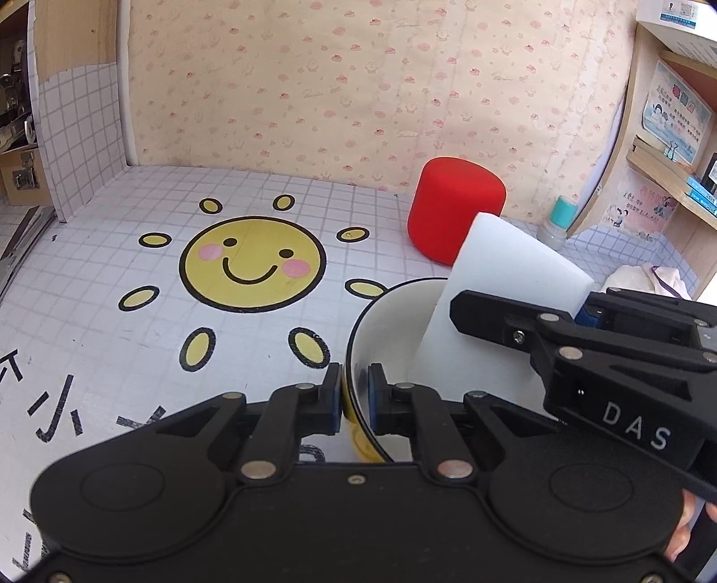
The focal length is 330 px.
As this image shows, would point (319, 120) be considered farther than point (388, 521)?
Yes

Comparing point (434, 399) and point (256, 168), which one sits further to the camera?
point (256, 168)

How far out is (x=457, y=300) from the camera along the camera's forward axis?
139mm

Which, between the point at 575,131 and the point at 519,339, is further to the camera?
the point at 575,131

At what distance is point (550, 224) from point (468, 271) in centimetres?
29.1

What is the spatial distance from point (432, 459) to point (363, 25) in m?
0.349

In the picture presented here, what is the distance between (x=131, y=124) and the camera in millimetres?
317

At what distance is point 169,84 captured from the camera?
11.25 inches

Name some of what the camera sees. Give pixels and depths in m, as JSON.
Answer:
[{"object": "bowl", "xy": [381, 309], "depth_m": 0.157}, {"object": "red speaker", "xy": [455, 215], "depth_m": 0.258}]

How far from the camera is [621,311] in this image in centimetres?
10.9

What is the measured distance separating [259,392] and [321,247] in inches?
5.71

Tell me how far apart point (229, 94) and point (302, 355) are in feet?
0.978

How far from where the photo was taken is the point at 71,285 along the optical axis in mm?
202

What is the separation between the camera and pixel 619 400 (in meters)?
0.061

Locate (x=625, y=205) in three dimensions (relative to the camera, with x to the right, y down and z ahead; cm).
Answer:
(36.9, -12.2, 33.4)

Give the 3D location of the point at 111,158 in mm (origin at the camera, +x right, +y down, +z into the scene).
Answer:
(-308, -170, 310)

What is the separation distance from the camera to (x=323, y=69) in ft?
0.939

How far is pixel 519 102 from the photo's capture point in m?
0.289
